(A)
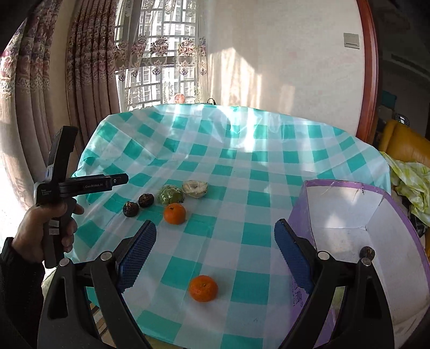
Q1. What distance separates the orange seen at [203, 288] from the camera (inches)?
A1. roughly 7.2 inches

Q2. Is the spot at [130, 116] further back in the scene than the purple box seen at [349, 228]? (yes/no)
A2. yes

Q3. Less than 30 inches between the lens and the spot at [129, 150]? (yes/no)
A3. yes

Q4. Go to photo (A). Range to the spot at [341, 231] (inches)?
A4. roughly 11.2 inches

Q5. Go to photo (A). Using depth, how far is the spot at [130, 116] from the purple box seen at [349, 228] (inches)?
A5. roughly 30.2 inches

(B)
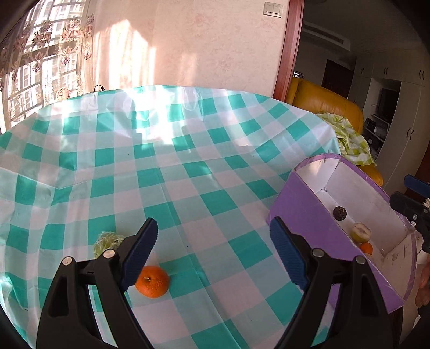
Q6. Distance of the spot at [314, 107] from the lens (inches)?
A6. roughly 43.4 inches

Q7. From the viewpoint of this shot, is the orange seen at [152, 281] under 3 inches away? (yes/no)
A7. no

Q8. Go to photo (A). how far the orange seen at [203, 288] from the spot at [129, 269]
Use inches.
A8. roughly 6.1 inches

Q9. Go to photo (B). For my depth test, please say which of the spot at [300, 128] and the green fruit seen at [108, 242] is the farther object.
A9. the spot at [300, 128]

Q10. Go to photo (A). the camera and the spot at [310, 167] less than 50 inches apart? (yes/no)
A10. yes

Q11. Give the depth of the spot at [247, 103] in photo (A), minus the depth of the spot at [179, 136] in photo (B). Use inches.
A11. 25.1 inches

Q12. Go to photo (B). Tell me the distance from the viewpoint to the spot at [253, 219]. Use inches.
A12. roughly 11.5 inches

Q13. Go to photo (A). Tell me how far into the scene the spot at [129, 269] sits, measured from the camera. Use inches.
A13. roughly 2.6 inches

